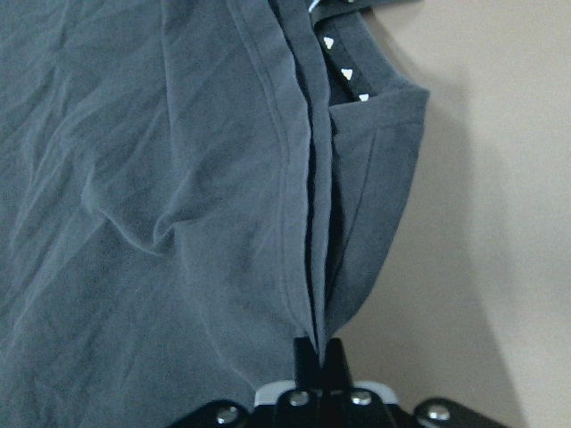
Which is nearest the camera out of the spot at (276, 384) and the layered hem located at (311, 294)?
The spot at (276, 384).

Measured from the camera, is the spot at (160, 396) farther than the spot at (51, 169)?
Nope.

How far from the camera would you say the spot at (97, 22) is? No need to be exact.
Approx. 11 inches.

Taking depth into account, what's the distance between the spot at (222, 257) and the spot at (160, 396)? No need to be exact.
Approx. 3 inches.

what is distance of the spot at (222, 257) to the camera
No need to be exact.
Approx. 8 inches.

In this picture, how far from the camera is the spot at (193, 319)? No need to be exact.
Approx. 8 inches.

